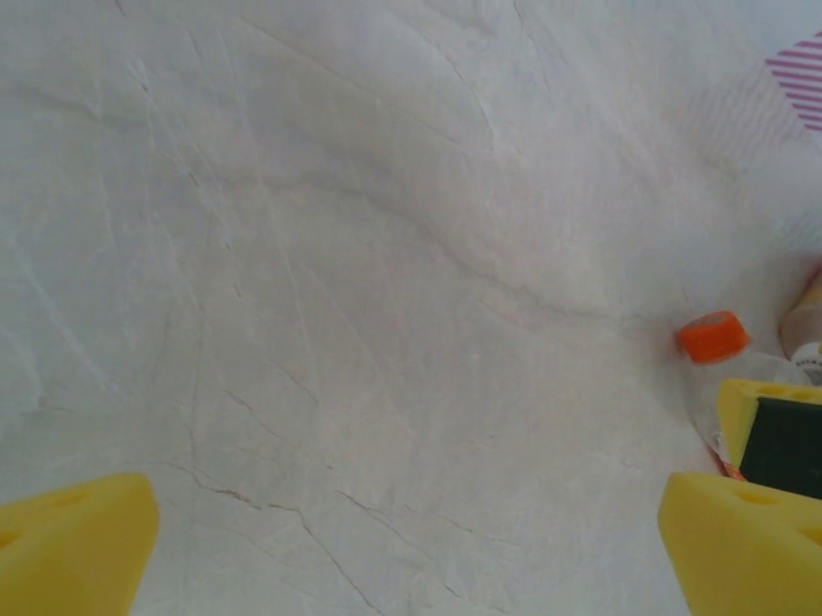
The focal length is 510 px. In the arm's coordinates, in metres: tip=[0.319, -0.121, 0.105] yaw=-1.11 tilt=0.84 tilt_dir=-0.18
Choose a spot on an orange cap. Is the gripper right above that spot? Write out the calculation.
Orange cap: pixel (712, 336)
Spot straight below the gripper: (259, 460)
Error right in the image ≈ 0.229 m
Error up in the image ≈ 0.053 m
Image right, in the arm's axes = (cos(yaw), sin(yaw)) = (cos(-1.11), sin(-1.11)) = (0.445, -0.896)
Image up, in the arm's axes = (-sin(yaw), cos(yaw)) = (0.896, 0.445)
Move = error right × image right + error up × image up = 0.229 × (0.445, -0.896) + 0.053 × (0.896, 0.445) = (0.149, -0.182) m
Target = tip + move = (0.319, -0.121) + (0.149, -0.182) = (0.468, -0.303) m
Distance to move = √(0.149² + (-0.182)²) = 0.235 m
Lined up (within 0.02 m)? 0.235 ≥ 0.02, so no
